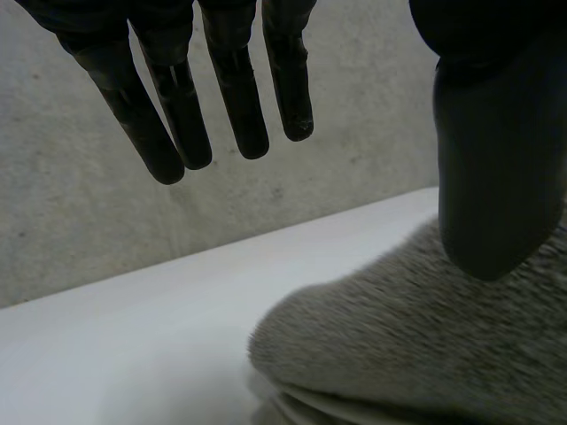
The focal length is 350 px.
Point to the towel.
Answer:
(426,345)

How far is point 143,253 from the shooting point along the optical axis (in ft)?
1.922

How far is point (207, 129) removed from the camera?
614 millimetres

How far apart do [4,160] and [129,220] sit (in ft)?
0.604

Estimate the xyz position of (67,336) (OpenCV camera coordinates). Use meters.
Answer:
(-0.230, 0.129, 0.366)

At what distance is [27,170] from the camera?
49.9 cm

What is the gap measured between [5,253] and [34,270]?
44mm

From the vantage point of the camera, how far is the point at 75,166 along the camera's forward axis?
526 mm

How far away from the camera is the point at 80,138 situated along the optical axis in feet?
1.723

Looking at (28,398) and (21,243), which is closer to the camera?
(28,398)

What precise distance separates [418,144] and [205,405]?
79.6cm

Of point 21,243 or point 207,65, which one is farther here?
point 207,65

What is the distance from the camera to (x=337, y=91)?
73.3cm

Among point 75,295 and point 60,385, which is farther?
point 75,295

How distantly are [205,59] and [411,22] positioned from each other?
513 millimetres

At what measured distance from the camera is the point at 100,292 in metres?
0.494

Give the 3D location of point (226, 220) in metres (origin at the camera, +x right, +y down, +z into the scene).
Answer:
(-0.108, 0.010, 0.648)

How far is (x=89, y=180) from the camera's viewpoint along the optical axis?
53.7 centimetres
